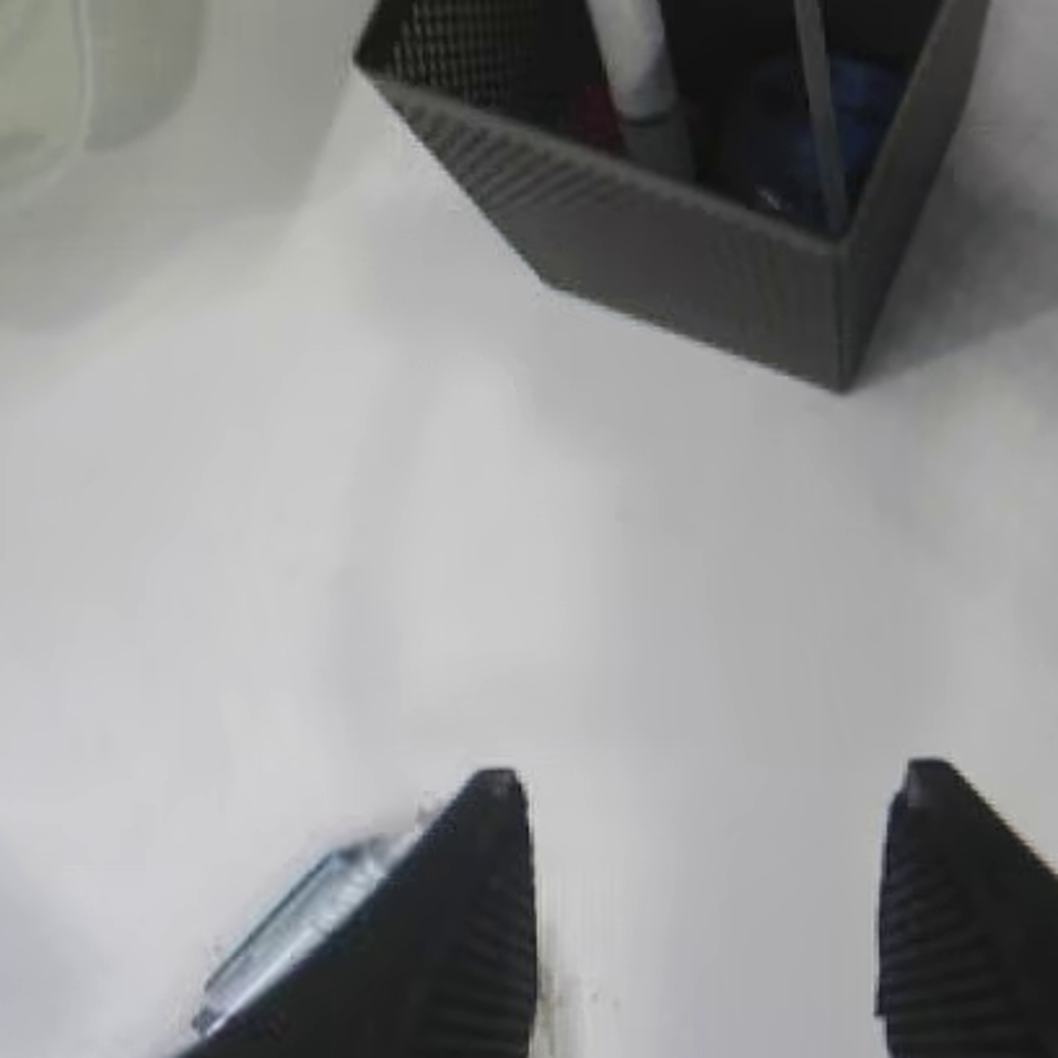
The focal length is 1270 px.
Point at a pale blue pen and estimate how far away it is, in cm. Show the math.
Location: (304, 916)
Opposite edges: (191, 1030), (385, 835)
Apparent size = √((385 - 191)² + (1030 - 835)²) = 275 px
True size ≈ 5.4 cm
Depth = focal length · true size / apparent size = 1270 · 5.4 / 275 = 24.9 cm
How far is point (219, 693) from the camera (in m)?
0.276
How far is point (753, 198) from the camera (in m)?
0.249
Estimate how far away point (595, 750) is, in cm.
26.6
